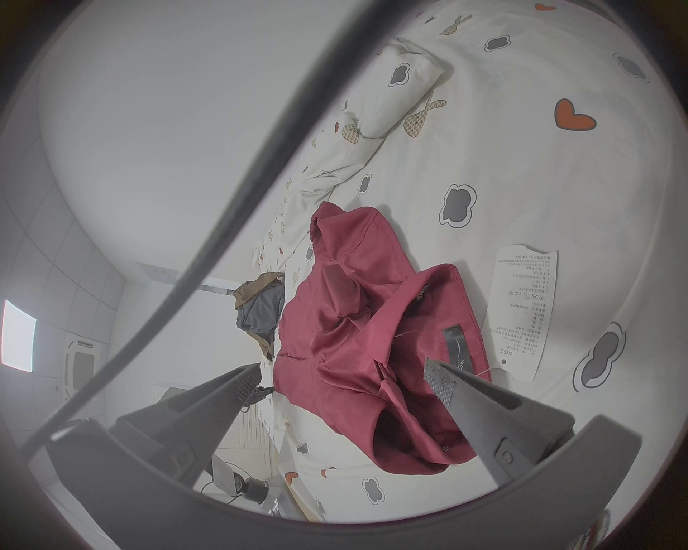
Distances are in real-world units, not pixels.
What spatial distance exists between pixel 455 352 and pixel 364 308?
0.407ft

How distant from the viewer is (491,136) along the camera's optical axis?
0.12 m

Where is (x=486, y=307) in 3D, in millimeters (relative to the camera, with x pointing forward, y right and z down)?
(121, 111, 25)

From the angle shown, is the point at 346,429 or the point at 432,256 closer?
the point at 346,429

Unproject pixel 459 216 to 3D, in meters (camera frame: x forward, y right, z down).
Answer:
(0.155, 0.111, -0.056)

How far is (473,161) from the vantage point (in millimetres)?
143

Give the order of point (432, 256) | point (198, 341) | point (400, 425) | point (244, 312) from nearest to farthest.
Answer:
point (400, 425) < point (432, 256) < point (244, 312) < point (198, 341)

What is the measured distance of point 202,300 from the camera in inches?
117.02

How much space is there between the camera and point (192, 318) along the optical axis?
271.2 centimetres

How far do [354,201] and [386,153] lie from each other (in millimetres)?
115

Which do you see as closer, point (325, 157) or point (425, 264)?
point (425, 264)

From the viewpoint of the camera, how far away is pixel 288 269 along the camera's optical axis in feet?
2.75

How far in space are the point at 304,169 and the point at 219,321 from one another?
131.84 inches

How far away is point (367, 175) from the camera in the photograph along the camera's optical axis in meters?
0.34

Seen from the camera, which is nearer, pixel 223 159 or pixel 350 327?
pixel 350 327

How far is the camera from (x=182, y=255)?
171.8cm

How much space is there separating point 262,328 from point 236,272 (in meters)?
1.62

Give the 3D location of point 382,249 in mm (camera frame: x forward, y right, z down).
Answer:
(245, 52, -34)

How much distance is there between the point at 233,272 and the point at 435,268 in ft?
8.05

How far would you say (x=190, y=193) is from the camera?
102.2cm

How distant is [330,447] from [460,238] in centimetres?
38.7

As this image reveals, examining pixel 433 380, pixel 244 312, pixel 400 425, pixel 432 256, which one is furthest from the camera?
pixel 244 312

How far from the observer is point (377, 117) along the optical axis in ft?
0.83
